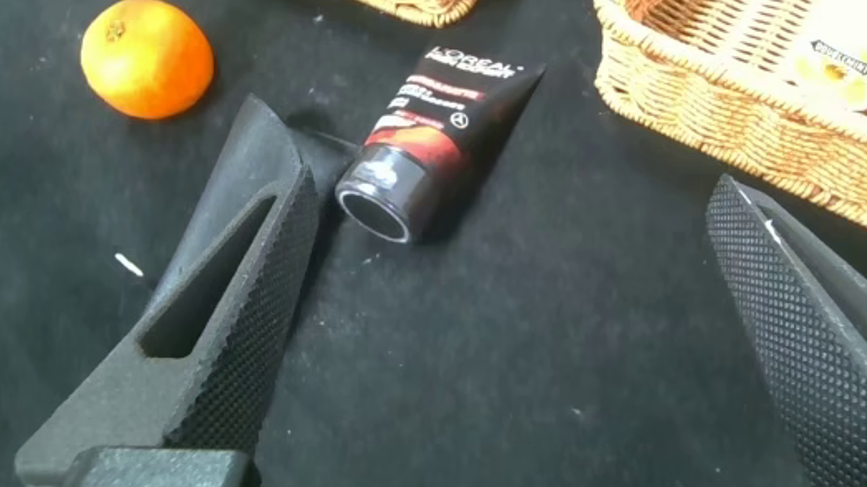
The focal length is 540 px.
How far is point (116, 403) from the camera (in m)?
0.072
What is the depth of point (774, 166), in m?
0.249
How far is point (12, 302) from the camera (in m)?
0.336
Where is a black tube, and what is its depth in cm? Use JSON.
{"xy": [426, 138], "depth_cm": 27.0}
